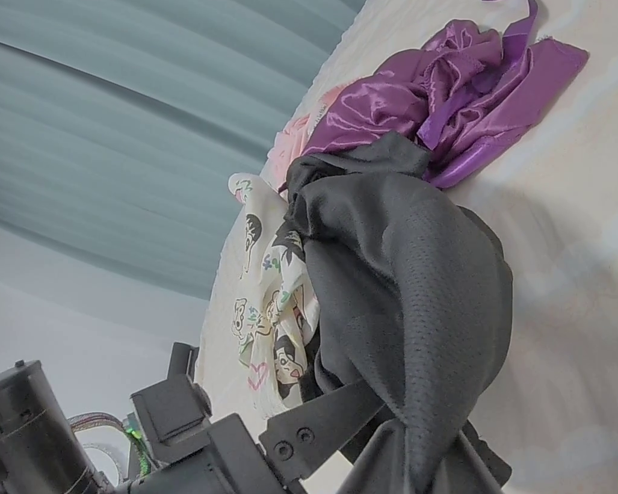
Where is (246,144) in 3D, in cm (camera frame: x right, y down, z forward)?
(-35.2, -54.4, 169.8)

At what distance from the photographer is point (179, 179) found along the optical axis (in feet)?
6.303

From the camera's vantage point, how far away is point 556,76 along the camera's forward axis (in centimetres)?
13.2

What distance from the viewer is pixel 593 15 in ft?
0.377

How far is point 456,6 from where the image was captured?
0.918ft

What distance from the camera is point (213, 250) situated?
2.442 metres

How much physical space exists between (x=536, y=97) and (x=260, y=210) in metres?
0.231

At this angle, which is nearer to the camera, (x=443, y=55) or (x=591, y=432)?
(x=591, y=432)

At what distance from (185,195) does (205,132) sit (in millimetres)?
513

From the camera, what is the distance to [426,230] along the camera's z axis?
0.103m

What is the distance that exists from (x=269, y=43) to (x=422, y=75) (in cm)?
134.5

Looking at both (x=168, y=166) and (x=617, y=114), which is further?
(x=168, y=166)

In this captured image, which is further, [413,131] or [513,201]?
[413,131]

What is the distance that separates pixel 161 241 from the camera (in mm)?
2383

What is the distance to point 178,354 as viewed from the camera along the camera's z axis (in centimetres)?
264.1

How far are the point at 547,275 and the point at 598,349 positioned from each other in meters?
0.043

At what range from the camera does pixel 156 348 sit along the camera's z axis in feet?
9.135

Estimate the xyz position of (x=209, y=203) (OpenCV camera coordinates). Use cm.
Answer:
(-65.2, -27.9, 206.4)

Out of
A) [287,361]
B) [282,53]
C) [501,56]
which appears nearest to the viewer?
[501,56]

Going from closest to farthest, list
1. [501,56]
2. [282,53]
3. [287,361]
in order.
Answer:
[501,56], [287,361], [282,53]

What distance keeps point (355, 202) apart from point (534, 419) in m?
0.145

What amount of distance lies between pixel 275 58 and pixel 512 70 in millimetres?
1404

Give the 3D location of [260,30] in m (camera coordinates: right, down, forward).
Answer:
(-0.259, -0.920, 1.234)
